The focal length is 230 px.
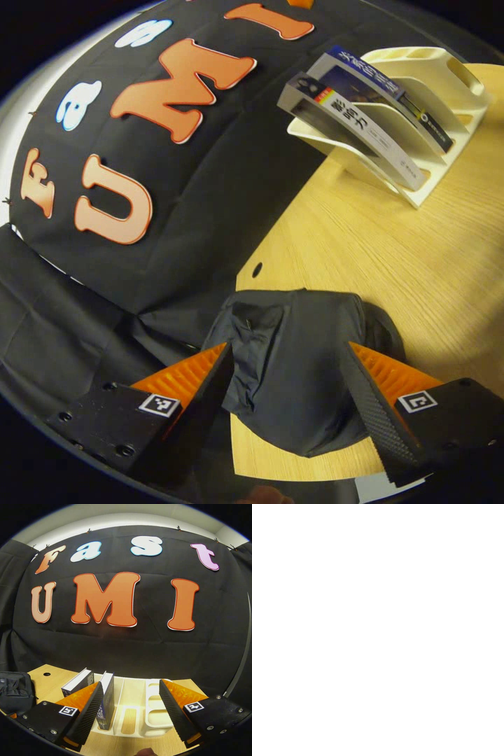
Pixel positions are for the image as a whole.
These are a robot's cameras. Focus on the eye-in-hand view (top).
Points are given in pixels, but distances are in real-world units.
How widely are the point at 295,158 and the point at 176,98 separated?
0.450m

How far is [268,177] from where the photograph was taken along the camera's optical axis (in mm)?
700

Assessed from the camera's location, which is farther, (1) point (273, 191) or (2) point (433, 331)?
(1) point (273, 191)

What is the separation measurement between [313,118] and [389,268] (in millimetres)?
297

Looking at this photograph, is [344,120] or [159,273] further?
[159,273]

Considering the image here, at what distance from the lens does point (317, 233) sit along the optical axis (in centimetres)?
49.3

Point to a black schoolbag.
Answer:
(296, 364)

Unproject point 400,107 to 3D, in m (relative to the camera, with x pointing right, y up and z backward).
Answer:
(0.205, 0.245, -0.205)

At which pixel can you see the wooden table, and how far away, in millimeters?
[462,231], 180 millimeters

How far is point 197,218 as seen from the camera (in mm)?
749

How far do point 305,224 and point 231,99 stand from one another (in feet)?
1.645

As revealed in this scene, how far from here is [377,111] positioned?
9.13 inches

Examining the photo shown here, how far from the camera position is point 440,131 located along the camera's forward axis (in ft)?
0.674

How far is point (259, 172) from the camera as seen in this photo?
68.8 cm

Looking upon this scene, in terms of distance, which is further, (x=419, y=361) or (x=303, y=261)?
(x=303, y=261)

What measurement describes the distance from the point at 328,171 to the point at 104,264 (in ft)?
3.042

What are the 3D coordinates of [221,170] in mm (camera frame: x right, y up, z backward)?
(-102, 294, -667)

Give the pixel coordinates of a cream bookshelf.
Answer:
[434, 100]

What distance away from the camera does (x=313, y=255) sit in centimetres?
46.8

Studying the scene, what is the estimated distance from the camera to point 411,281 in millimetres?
229
